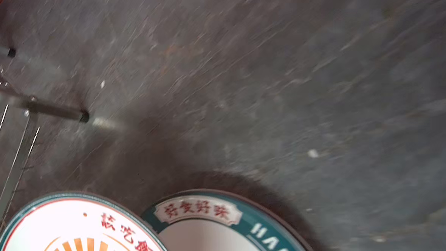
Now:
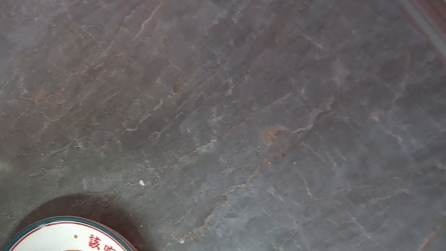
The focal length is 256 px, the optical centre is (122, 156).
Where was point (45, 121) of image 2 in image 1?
[178, 78]
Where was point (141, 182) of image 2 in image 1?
[312, 153]
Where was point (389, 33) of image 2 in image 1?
out of view
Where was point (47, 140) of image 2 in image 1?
[181, 99]
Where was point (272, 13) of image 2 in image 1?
out of view
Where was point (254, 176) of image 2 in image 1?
out of view
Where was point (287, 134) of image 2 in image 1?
out of view
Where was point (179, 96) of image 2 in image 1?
[393, 23]
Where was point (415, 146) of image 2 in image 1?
out of view
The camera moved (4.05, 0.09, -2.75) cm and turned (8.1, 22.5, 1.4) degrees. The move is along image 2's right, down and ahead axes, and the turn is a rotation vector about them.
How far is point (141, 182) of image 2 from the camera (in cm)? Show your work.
Match in image 1: (312, 153)
Lens distortion: small
With the camera's turn undone = (312, 153) rotated by (-8.1, -22.5, -1.4) degrees = (187, 184)
Shift in x = 187 - 141 = 46 px
Pixels from centre = 187 - 122 = 65 px
Depth = (focal length * move right - pixels from centre * move ahead) / shift = (256 * 4.05 - 65 * (-2.75)) / 46 = (1036.8 - (-178.75)) / 46 = 1215.55 / 46 = 26.4 cm
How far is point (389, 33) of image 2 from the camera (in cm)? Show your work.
Match in image 1: out of view, so can't triangulate
Depth by eye ≈ 22.4 cm
